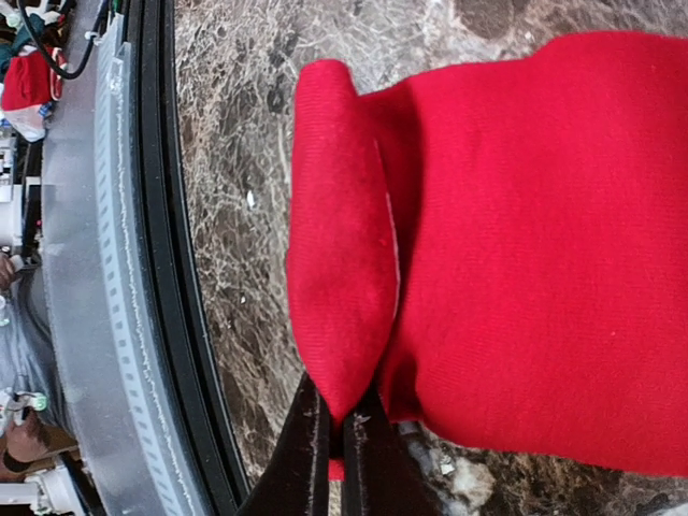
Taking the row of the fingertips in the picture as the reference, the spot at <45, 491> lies below it.
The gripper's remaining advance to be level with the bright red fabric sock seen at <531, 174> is 5 mm.
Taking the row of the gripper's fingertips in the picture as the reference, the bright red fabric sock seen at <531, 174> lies above it.
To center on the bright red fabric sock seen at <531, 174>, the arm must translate right.
